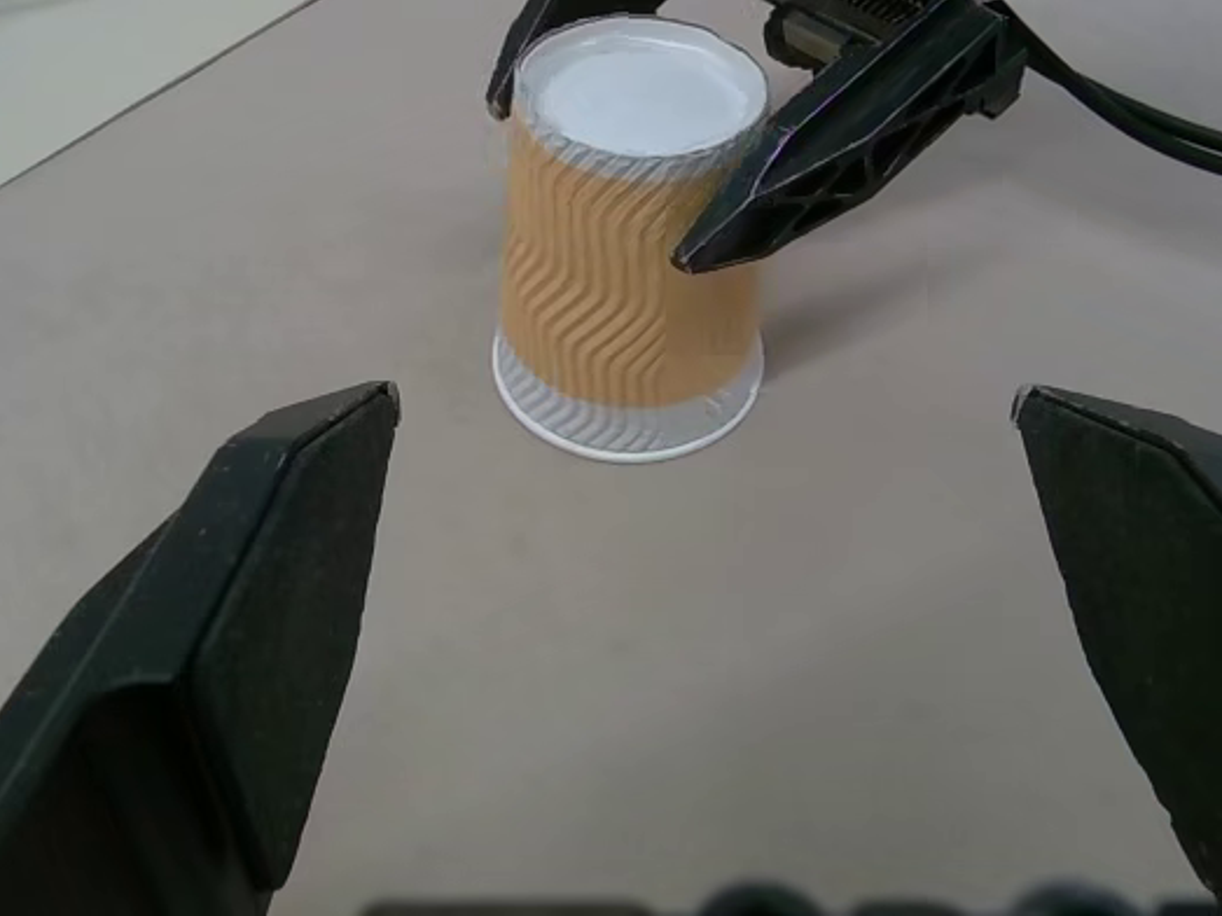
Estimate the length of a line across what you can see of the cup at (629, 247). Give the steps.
Actual span ≈ 10.1 cm
Edges: (626, 461), (634, 17)
Span in the image = √((634 - 626)² + (461 - 17)²) = 444 px
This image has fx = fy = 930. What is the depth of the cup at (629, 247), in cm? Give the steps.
Depth = focal length × actual span / span in the image = 930 × 10.1 / 444 = 21.2 cm
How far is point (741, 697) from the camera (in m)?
0.186
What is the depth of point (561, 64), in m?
0.193
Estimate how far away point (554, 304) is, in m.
0.201
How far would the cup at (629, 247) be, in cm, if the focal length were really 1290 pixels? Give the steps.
Depth = focal length × actual span / span in the image = 1290 × 10.1 / 444 = 29.3 cm
